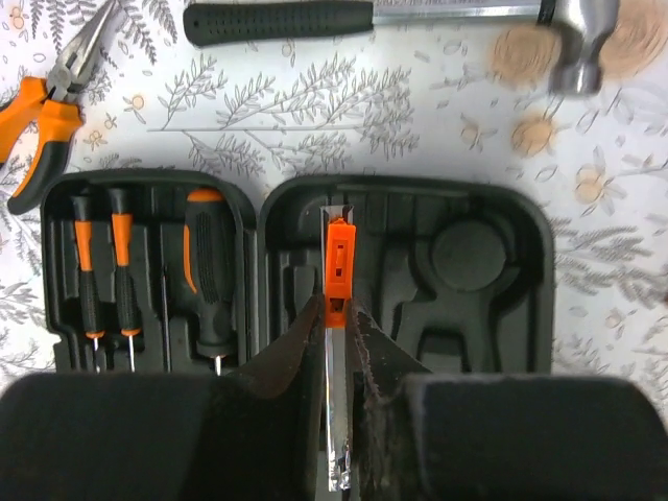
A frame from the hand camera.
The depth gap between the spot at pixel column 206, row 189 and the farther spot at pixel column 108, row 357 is 4.5 cm.
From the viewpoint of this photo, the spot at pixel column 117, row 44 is 25.3 cm away.
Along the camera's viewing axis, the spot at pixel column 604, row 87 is 18.9 cm out.
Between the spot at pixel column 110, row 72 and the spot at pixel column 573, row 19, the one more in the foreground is the spot at pixel column 573, row 19.
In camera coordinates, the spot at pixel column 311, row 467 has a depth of 6.2 cm.
